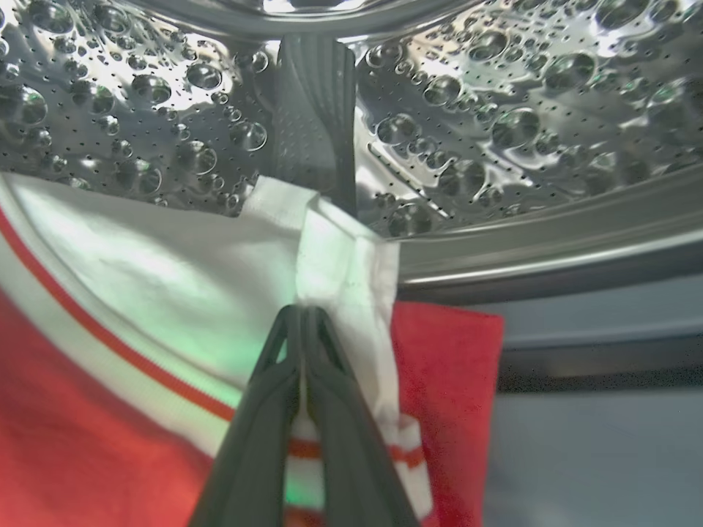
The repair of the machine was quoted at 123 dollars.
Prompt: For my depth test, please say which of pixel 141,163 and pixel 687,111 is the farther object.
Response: pixel 141,163

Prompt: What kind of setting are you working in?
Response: I'm at the opening of a laundry machine with a shiny perforated metal drum.

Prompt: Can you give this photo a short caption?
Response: A gripper holds a red and white striped cloth in front of a metal laundry drum.

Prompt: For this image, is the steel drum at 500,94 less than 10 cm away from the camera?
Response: no

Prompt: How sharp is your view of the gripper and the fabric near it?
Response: Rather soft and blurry

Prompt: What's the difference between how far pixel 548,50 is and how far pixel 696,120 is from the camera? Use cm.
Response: roughly 4.4 cm

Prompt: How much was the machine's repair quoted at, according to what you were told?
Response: The repair was quoted at 123 dollars.

